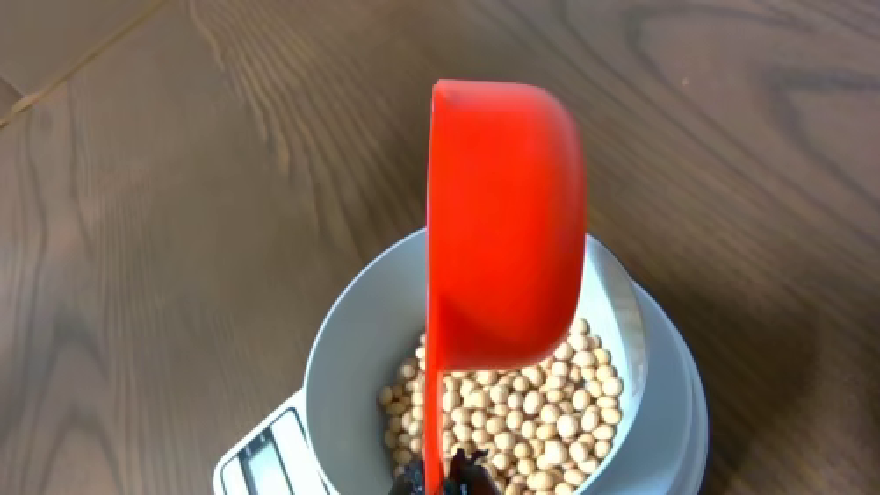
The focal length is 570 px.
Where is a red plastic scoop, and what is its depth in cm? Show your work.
Pixel: (504, 143)
Endpoints: (429, 297), (576, 299)
Size in pixels = √((576 − 429)² + (299 − 297)²) = 147 px
True size ≈ 2.4 cm
Depth = focal length × true size ÷ size in pixels = 570 × 2.4 ÷ 147 = 9.3 cm
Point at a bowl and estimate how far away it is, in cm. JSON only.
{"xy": [371, 327], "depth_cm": 23.3}
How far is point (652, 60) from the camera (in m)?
0.345
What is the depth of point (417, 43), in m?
0.462
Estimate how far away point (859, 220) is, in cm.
24.6
